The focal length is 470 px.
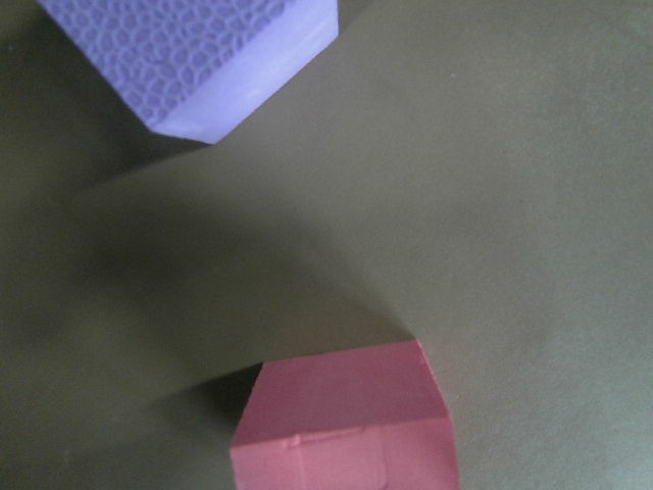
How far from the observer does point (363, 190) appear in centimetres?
17.7

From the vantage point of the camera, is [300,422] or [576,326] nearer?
[300,422]

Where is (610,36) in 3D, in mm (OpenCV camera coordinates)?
(100, -73, 166)

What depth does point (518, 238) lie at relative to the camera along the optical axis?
0.178 metres

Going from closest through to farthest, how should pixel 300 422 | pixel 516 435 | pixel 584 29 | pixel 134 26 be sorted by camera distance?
pixel 134 26 < pixel 300 422 < pixel 584 29 < pixel 516 435

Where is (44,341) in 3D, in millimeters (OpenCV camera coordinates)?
(-115, 40, 191)

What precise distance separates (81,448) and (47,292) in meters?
0.068

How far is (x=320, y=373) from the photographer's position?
0.168 meters

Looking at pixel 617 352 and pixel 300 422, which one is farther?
pixel 617 352

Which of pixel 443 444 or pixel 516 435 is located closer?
pixel 443 444

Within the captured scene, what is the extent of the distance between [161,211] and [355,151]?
0.077 m

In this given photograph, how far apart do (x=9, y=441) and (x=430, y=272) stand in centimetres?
18.9

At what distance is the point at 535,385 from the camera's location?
0.610 ft

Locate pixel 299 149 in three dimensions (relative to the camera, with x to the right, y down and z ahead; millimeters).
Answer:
(-11, -35, 176)

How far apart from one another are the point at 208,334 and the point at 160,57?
4.31 inches

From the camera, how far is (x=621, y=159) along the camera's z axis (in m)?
0.172

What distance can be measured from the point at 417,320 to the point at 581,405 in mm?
74

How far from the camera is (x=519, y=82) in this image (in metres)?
0.170

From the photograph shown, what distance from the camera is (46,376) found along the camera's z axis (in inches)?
7.59

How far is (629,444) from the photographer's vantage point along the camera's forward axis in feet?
0.617

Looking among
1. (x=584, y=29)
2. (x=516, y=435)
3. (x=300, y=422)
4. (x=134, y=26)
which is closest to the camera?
(x=134, y=26)

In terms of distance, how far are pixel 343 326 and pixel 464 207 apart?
0.213ft

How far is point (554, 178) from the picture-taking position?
0.571 ft
